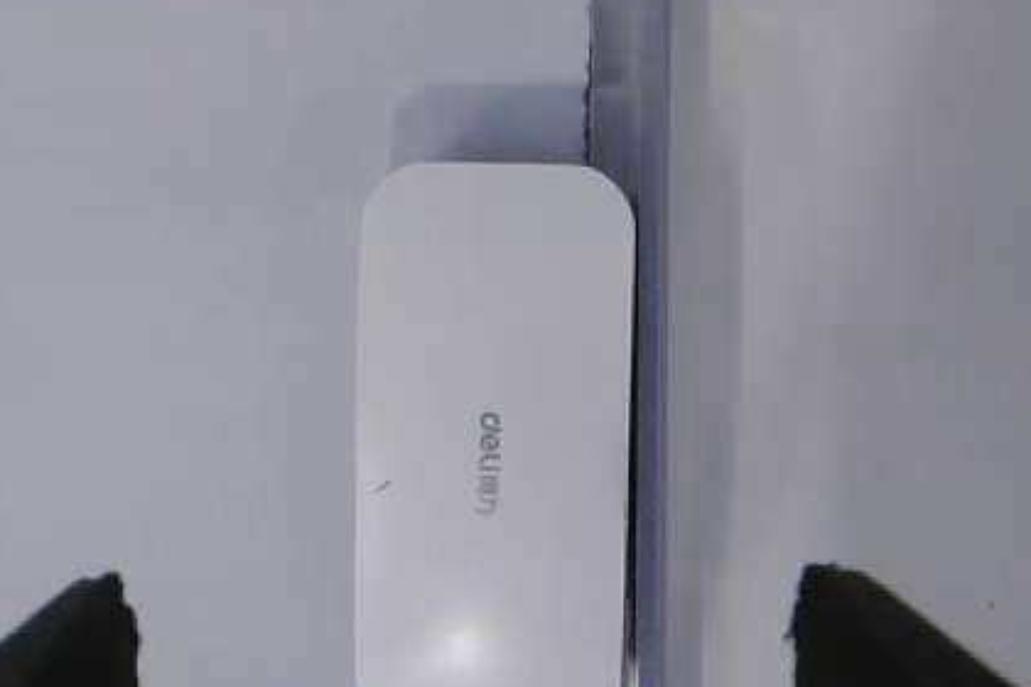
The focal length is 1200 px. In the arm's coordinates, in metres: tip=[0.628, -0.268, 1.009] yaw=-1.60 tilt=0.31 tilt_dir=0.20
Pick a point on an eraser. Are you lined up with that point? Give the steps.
Eraser: pixel (494, 455)
Where the gripper would land: (495, 433)
Error right in the image: about 0.000 m
Error up in the image: about -0.005 m
Image right, in the arm's axes = (cos(yaw), sin(yaw)) = (cos(-1.60), sin(-1.60)) = (-0.029, -1.000)
Image up, in the arm's axes = (-sin(yaw), cos(yaw)) = (1.000, -0.029)
Move = error right * image right + error up * image up = 0.000 * (-0.029, -1.000) + (-0.005) * (1.000, -0.029) = (-0.005, 0.000) m
Target = tip + move = (0.628, -0.268) + (-0.005, 0.000) = (0.623, -0.268) m
Distance to move = sqrt((-0.005)^2 + 0.000^2) = 0.005 m
Lined up (within 0.02 m)? 0.005 < 0.02, so yes
